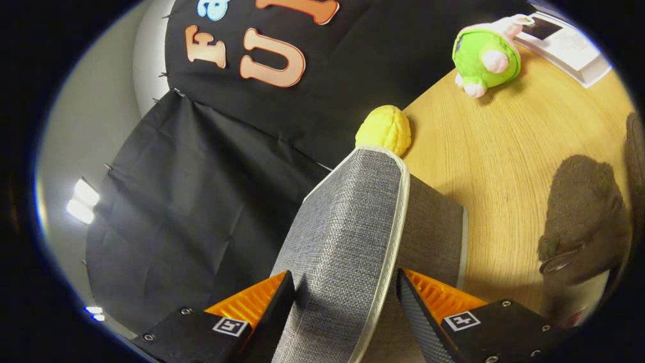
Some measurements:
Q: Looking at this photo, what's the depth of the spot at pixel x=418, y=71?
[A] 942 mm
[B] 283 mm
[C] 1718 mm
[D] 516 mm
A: [D] 516 mm
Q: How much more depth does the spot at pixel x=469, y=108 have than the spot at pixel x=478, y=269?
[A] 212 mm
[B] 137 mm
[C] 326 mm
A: [B] 137 mm
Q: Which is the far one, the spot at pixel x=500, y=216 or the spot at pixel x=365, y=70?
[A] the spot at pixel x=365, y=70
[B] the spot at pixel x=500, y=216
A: [A] the spot at pixel x=365, y=70
